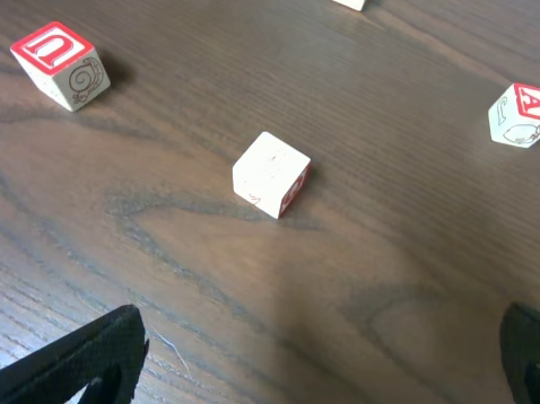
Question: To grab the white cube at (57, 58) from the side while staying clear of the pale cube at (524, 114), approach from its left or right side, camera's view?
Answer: left

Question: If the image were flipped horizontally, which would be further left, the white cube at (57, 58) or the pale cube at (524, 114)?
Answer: the pale cube

